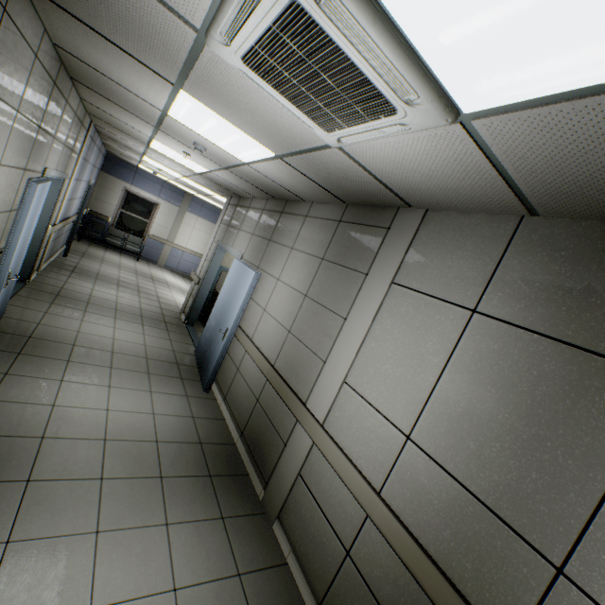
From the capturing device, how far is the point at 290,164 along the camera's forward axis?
3123 mm

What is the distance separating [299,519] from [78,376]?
315 cm

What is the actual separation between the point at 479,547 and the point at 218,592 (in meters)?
1.84

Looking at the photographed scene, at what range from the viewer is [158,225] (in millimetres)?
12438

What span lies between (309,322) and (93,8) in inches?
115

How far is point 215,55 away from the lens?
1.76m

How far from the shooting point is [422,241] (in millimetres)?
2578

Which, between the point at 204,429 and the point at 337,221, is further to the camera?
the point at 204,429

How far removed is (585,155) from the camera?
125 centimetres

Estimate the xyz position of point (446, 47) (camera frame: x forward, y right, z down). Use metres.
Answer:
(1.06, 0.51, -0.90)

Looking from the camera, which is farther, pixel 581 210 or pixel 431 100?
pixel 581 210

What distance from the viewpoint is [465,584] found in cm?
166

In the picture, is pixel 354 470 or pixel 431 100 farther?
pixel 354 470

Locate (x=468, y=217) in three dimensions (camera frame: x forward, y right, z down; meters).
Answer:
(2.30, 1.26, -0.64)

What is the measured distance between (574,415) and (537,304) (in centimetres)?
62

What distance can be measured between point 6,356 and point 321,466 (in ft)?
12.6

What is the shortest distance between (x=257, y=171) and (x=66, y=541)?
3986 millimetres

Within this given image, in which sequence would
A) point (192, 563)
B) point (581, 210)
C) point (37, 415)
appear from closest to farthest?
point (581, 210) → point (192, 563) → point (37, 415)

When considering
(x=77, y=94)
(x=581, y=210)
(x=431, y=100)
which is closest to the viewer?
(x=431, y=100)

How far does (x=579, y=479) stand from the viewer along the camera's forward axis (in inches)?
56.7

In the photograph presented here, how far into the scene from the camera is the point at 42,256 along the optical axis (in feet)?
20.2

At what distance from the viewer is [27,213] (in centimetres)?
309

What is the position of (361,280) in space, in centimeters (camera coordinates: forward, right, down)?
(301, 59, -22)
